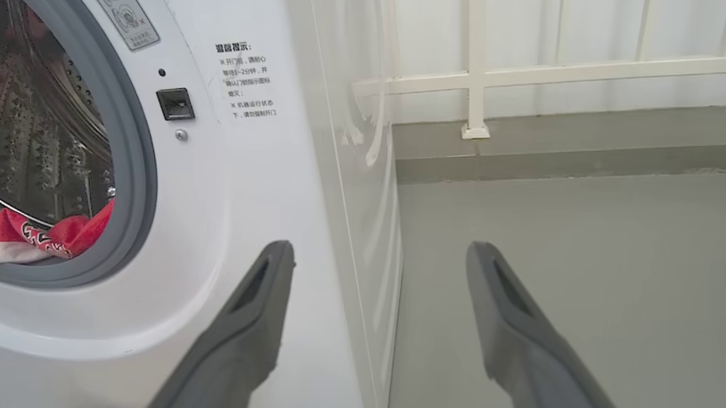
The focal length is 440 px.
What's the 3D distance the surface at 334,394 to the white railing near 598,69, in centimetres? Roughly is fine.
109 centimetres
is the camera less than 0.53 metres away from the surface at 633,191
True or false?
false
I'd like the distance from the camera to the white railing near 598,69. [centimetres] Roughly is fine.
112 centimetres
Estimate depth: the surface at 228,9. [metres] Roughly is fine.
0.26 metres
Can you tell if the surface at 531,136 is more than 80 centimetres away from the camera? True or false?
true
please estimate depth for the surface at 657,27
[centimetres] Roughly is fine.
113 centimetres
